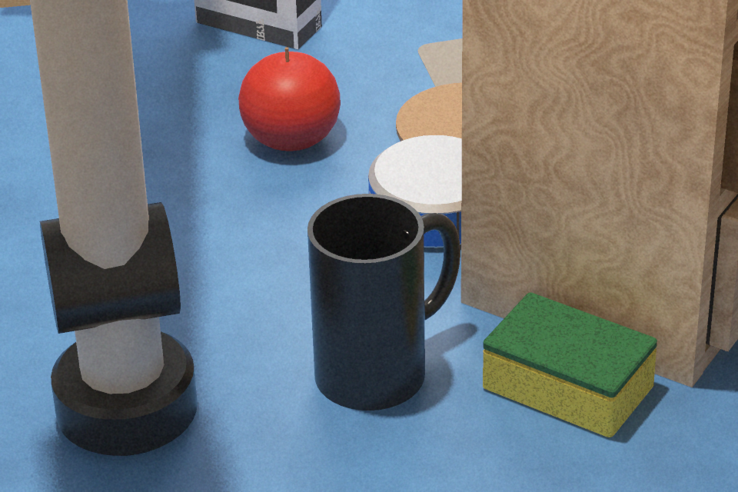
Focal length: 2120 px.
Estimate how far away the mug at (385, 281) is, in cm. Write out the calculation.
Actual span ≈ 12.3 cm
Opposite edges: (381, 194), (392, 407)
Apparent span = √((392 − 381)² + (407 − 194)²) = 213 px
Depth = focal length × actual span / apparent span = 2120 × 12.3 / 213 = 122.4 cm
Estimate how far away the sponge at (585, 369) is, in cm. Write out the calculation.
Actual span ≈ 9.6 cm
Opposite edges: (490, 334), (647, 393)
Apparent span = √((647 − 490)² + (393 − 334)²) = 168 px
Depth = focal length × actual span / apparent span = 2120 × 9.6 / 168 = 121.1 cm
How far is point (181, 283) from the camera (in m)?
1.325
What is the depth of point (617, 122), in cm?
116.0
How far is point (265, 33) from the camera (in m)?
1.547
